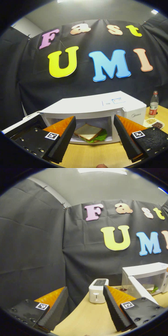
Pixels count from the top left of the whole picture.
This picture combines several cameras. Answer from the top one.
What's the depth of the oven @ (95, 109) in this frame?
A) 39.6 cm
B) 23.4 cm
B) 23.4 cm
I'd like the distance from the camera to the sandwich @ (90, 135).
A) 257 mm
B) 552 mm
A) 257 mm
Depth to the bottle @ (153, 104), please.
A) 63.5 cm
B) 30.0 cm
B) 30.0 cm
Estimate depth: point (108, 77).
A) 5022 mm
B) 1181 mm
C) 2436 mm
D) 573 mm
D) 573 mm
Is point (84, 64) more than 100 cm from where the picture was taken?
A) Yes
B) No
B) No
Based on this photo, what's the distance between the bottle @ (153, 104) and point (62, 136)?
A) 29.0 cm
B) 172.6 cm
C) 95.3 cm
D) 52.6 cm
D) 52.6 cm
